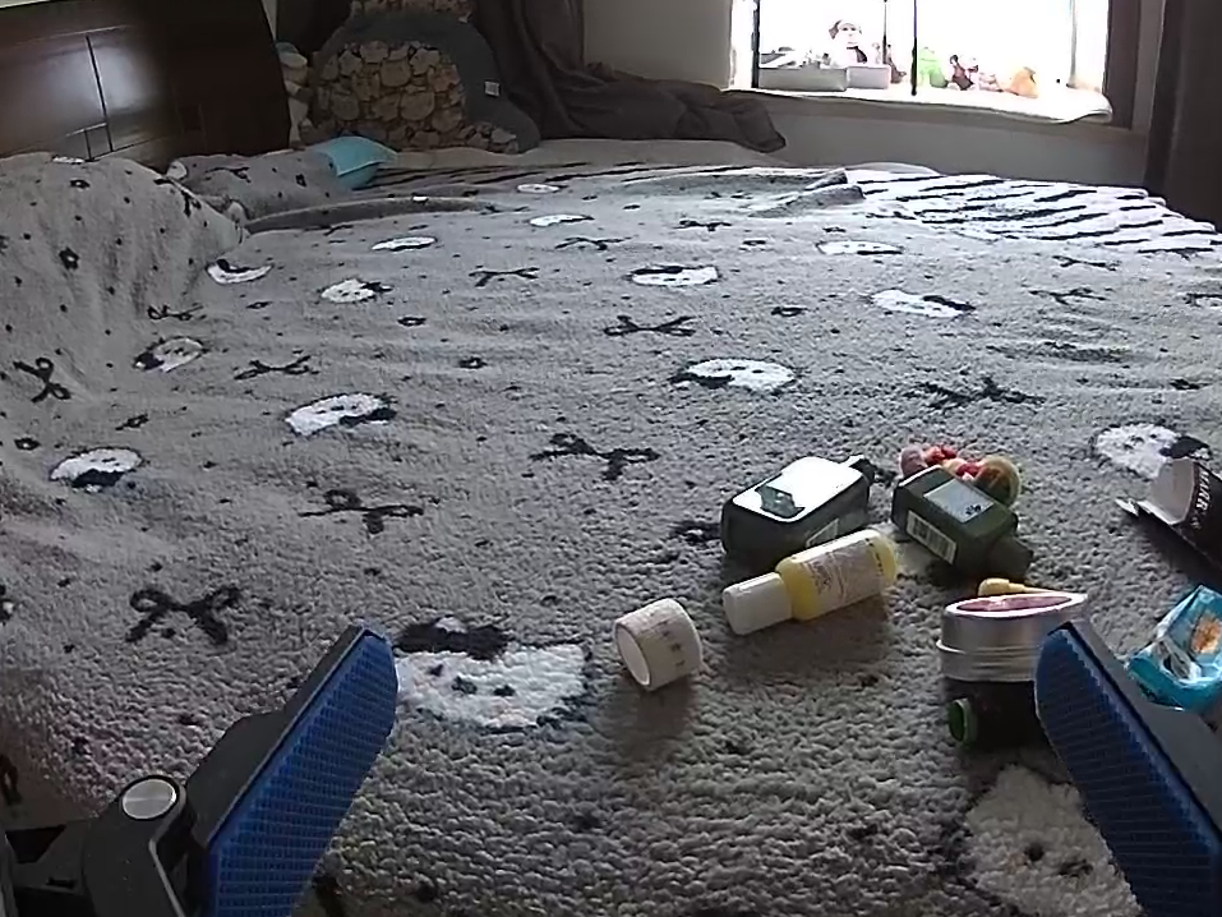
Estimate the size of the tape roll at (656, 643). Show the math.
True size: about 3.5 cm
Opposite edges: (643, 605), (672, 683)
Size in the image = sqrt((672 - 643)^2 + (683 - 605)^2) = 83 px
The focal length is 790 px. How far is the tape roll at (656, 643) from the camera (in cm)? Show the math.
Depth = focal length * true size / size in the image = 790 * 3.5 / 83 = 33.3 cm
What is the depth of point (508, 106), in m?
1.68
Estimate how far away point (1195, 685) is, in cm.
28.1
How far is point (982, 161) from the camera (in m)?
1.75
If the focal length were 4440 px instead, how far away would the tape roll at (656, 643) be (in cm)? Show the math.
Depth = focal length * true size / size in the image = 4440 * 3.5 / 83 = 187.2 cm
